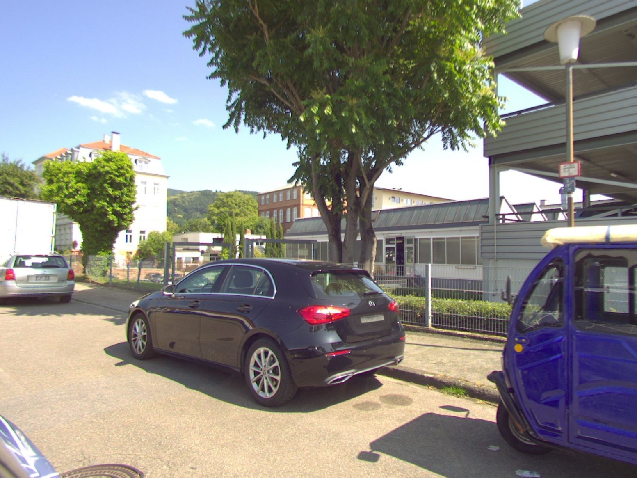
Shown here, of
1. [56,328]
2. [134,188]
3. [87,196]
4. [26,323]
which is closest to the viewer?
[56,328]

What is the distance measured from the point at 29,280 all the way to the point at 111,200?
23.6ft

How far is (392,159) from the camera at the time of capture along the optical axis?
32.0ft

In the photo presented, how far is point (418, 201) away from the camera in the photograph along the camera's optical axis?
3011 inches

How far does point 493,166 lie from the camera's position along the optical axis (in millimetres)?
12637

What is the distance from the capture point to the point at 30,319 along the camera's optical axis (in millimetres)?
10819

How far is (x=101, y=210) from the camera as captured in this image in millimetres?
17964

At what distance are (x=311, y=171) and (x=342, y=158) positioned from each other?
211 cm

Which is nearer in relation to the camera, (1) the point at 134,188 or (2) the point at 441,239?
(1) the point at 134,188

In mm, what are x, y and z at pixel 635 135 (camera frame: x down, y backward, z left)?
(-2448, -9529, -7730)

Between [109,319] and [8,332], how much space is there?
260cm

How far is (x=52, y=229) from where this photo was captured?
1610 cm

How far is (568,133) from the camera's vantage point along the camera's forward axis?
542 cm

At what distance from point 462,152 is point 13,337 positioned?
10.7 m

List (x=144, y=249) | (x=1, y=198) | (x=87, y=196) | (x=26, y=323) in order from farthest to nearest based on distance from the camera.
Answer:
(x=144, y=249)
(x=1, y=198)
(x=87, y=196)
(x=26, y=323)

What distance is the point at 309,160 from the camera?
10172 millimetres

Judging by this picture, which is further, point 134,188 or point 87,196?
point 134,188

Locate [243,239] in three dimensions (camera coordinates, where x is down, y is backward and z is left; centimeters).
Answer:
(-1, -7043, 1263)

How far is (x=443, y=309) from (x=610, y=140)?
668 cm

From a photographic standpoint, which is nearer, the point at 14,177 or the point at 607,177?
the point at 607,177

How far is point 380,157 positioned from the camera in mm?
9879

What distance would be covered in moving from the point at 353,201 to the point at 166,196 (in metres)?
61.8

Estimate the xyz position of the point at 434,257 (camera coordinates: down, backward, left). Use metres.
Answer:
(1.32, -30.64, -8.83)
